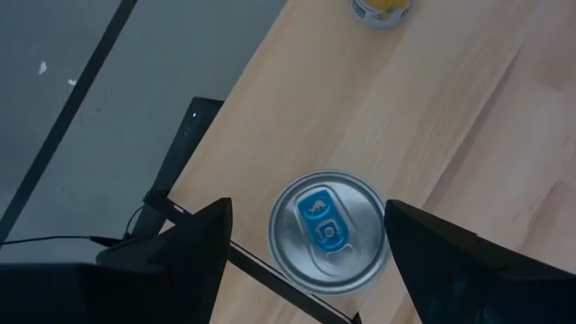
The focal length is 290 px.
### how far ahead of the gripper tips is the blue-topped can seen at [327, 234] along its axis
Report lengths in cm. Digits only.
0.7

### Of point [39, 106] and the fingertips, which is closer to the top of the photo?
Point [39, 106]

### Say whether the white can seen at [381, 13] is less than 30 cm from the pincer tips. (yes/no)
Yes

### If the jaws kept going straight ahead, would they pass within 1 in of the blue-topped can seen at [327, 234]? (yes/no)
Yes

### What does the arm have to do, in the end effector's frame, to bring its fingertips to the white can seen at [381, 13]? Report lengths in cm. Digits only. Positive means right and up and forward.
[6.3, 9.0, 16.6]

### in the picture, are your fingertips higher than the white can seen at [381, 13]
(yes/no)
No

